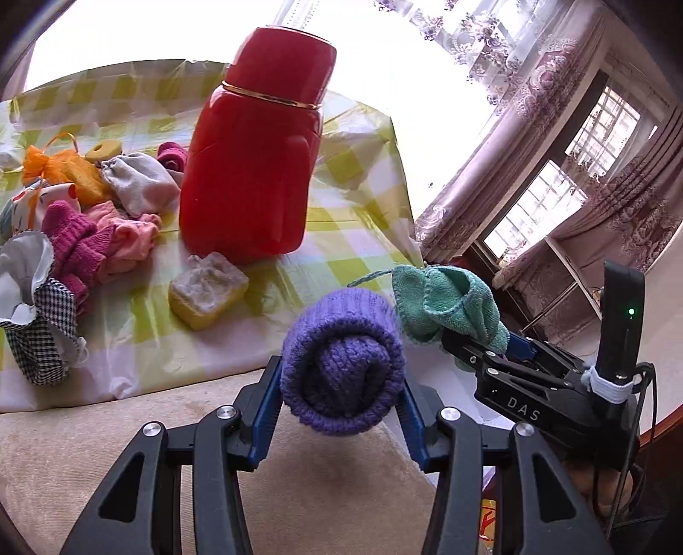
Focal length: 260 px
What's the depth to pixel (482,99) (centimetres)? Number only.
80
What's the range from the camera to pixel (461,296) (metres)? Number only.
0.17
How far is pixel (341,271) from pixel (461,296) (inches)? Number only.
7
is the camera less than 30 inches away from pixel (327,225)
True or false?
True
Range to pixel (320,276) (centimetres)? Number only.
30
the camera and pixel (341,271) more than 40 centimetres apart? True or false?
False
